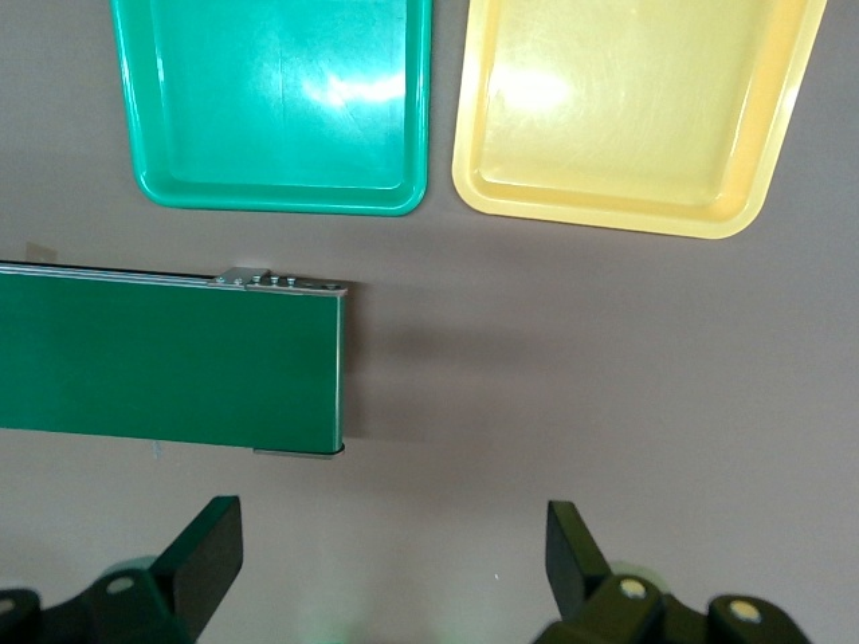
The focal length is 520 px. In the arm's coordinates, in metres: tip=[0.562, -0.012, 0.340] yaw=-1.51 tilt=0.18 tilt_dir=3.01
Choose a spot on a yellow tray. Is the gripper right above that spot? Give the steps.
Yellow tray: pixel (630, 108)
Spot straight below the gripper: (429, 283)
Error right in the image ≈ 0.172 m
Error up in the image ≈ 0.153 m
Image right, in the arm's axes = (cos(yaw), sin(yaw)) = (cos(-1.51), sin(-1.51)) = (0.061, -0.998)
Image up, in the arm's axes = (-sin(yaw), cos(yaw)) = (0.998, 0.061)
Move = error right × image right + error up × image up = 0.172 × (0.061, -0.998) + 0.153 × (0.998, 0.061) = (0.163, -0.162) m
New position = tip + move = (0.562, -0.012) + (0.163, -0.162) = (0.725, -0.174) m
Length of the move = √(0.163² + (-0.162)²) = 0.230 m
Lined up (within 0.02 m)? 0.230 ≥ 0.02, so no
